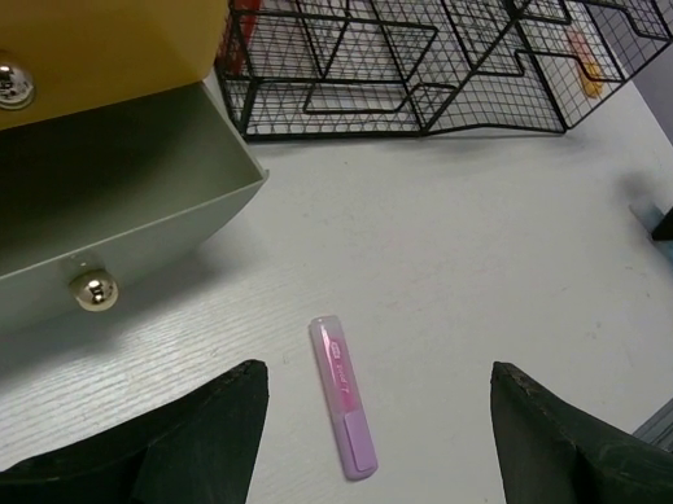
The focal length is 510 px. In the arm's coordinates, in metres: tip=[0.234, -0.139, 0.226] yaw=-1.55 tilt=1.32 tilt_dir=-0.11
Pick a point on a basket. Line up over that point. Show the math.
Basket: at (307, 68)
Spot straight below the gripper: (234, 460)
Offset right in the image ≈ 0.018 m
Offset up in the image ≈ 0.345 m
Image right, in the arm's axes = (cos(yaw), sin(yaw)) = (cos(-1.55), sin(-1.55)) = (0.021, -1.000)
Image up, in the arm's axes = (-sin(yaw), cos(yaw)) = (1.000, 0.021)
Move = offset right × image right + offset up × image up = 0.018 × (0.021, -1.000) + 0.345 × (1.000, 0.021) = (0.345, -0.011) m
Target = tip + move = (0.234, -0.139) + (0.345, -0.011) = (0.579, -0.150) m
Distance to move = √(0.345² + (-0.011)²) = 0.345 m
Lined up before moving (within 0.02 m)? 0.345 ≥ 0.02, so no
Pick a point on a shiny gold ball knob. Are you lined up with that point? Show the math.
Shiny gold ball knob: at (95, 290)
Spot straight below the gripper: (234, 460)
Offset right in the image ≈ -0.094 m
Offset up in the image ≈ 0.072 m
Image right, in the arm's axes = (cos(yaw), sin(yaw)) = (cos(-1.55), sin(-1.55)) = (0.021, -1.000)
Image up, in the arm's axes = (-sin(yaw), cos(yaw)) = (1.000, 0.021)
Move = offset right × image right + offset up × image up = -0.094 × (0.021, -1.000) + 0.072 × (1.000, 0.021) = (0.070, 0.096) m
Target = tip + move = (0.234, -0.139) + (0.070, 0.096) = (0.304, -0.043) m
Distance to move = √(0.070² + 0.096²) = 0.119 m
Lined up (within 0.02 m)? 0.119 ≥ 0.02, so no
